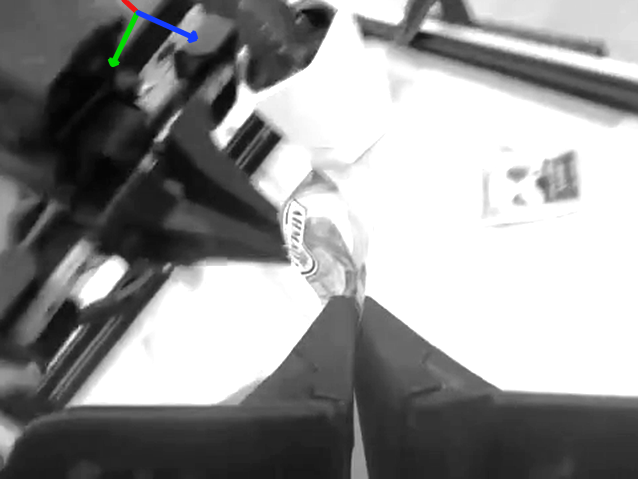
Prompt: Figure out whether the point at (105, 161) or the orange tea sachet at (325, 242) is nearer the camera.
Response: Weighing the orange tea sachet at (325, 242) against the point at (105, 161) for camera distance, the nearer is the orange tea sachet at (325, 242).

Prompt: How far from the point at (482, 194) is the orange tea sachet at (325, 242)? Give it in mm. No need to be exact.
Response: The actual distance between the orange tea sachet at (325, 242) and the point at (482, 194) is close to 305mm.

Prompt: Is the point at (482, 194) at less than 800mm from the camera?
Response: yes

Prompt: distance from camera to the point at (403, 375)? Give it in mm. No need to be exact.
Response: Looking through the camera, the point at (403, 375) is about 67mm away.

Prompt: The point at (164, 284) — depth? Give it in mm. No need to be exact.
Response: The z-distance from the camera to the point at (164, 284) is 623mm.

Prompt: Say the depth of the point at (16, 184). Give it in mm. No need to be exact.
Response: Along the camera's viewing axis, the point at (16, 184) is 186mm out.

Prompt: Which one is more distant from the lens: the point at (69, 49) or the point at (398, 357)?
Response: In this photo, of the point at (69, 49) and the point at (398, 357), the more distant one is the point at (69, 49).

